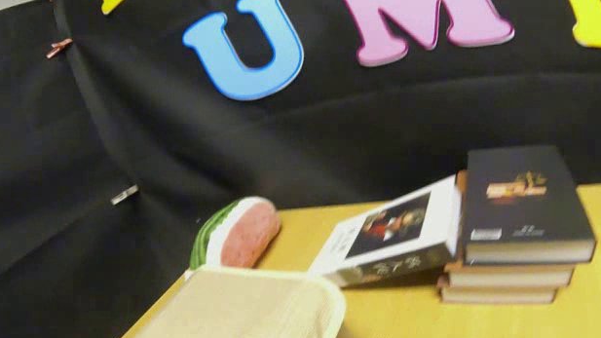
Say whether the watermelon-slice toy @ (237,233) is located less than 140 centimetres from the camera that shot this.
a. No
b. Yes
b

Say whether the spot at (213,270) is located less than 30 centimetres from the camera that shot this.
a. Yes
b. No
b

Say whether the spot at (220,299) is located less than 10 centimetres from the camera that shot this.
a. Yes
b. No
b

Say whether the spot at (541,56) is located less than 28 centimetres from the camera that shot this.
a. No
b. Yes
a

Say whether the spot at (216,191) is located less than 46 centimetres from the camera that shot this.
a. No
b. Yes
a

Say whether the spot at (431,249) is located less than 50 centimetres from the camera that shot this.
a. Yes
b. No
a

